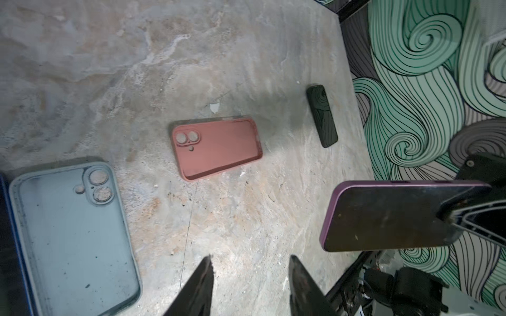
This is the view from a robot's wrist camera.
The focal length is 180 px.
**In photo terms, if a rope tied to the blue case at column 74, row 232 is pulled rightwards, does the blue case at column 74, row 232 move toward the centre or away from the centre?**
toward the centre

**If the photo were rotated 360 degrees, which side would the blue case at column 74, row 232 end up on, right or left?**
left

